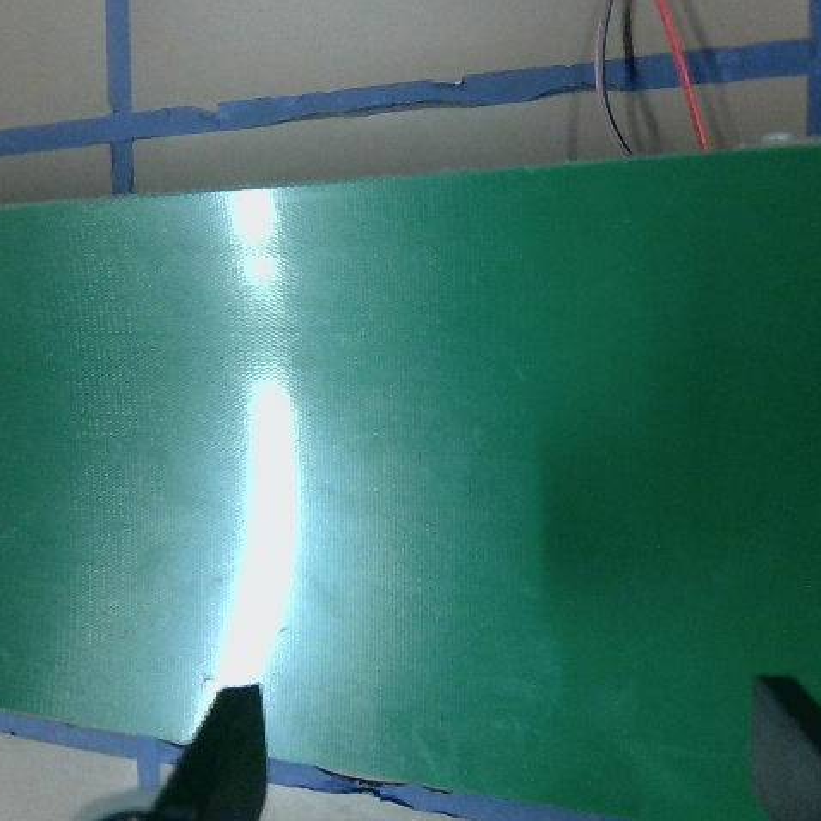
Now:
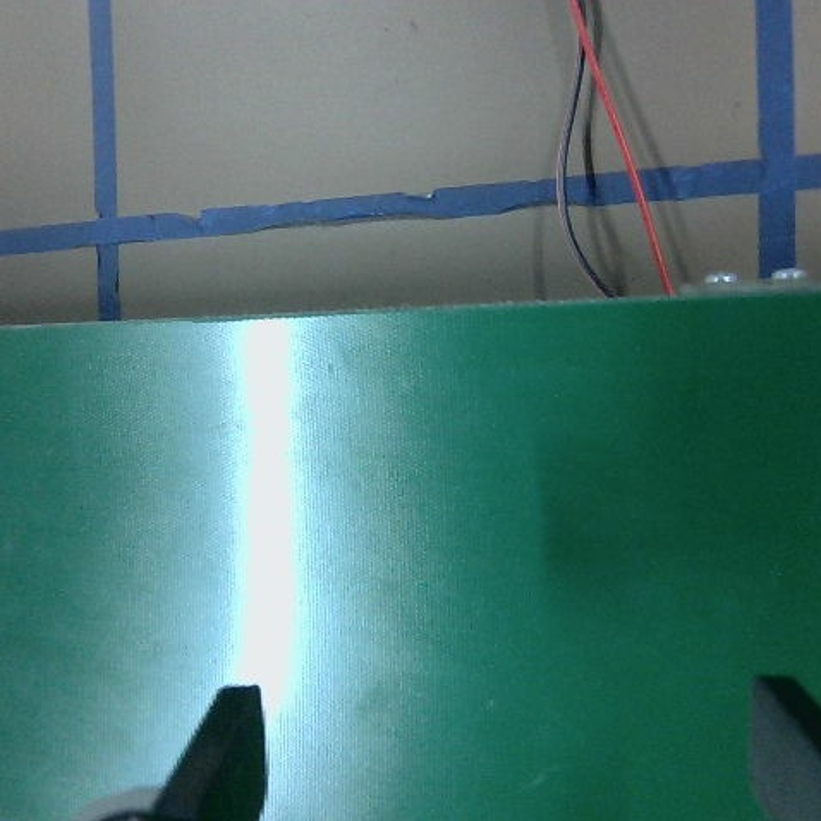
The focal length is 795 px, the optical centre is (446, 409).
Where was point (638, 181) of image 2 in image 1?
[682, 61]
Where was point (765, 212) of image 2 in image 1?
[814, 93]
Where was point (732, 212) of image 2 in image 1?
[779, 94]
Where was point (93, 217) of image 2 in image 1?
[107, 112]
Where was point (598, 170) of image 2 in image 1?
[638, 54]
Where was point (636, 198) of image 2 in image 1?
[679, 80]
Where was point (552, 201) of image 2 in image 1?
[588, 86]
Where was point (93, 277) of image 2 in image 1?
[107, 175]
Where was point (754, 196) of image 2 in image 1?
[803, 78]
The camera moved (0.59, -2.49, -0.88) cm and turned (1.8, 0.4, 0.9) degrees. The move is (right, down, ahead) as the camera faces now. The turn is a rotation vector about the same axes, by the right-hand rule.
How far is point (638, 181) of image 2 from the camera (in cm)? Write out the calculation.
In image 1: (682, 61)
Lens distortion: small
Without the rotation = (682, 61) rotated by (-1.8, -0.4, -0.9) degrees = (668, 87)
Disparity in y = 87 - 181 = -94 px
Pixels from centre = 87 - 409 = -322 px
Depth = (focal length * move down - pixels from centre * move ahead) / disparity = (795 * (-2.49) - (-322) * (-0.88)) / (-94) = (-1979.55 - 283.36) / (-94) = -2262.91 / (-94) = 24.1 cm
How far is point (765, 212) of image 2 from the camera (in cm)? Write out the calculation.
In image 1: (814, 93)
Lens distortion: small
Without the rotation = (814, 93) rotated by (-1.8, -0.4, -0.9) degrees = (798, 117)
Disparity in y = 117 - 212 = -95 px
Pixels from centre = 117 - 409 = -292 px
Depth = (focal length * move down - pixels from centre * move ahead) / disparity = (795 * (-2.49) - (-292) * (-0.88)) / (-95) = (-1979.55 - 256.96) / (-95) = -2236.51 / (-95) = 23.5 cm
